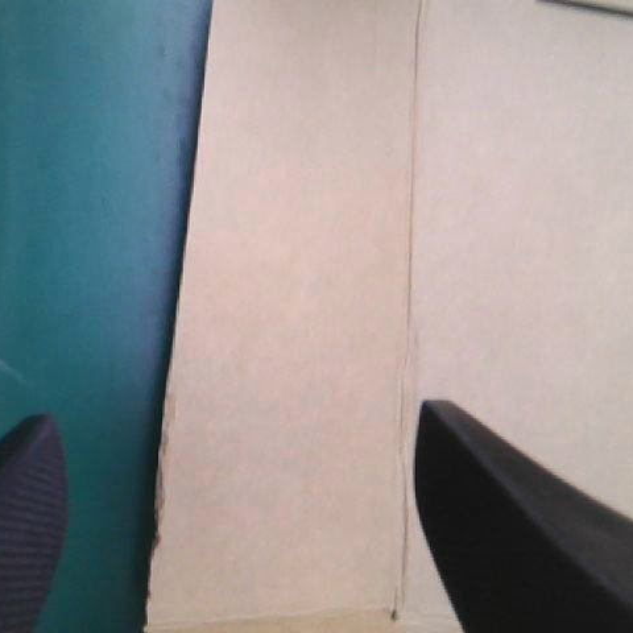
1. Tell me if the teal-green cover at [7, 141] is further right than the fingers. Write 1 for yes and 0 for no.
0
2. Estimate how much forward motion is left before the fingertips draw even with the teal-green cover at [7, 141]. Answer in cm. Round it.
14 centimetres
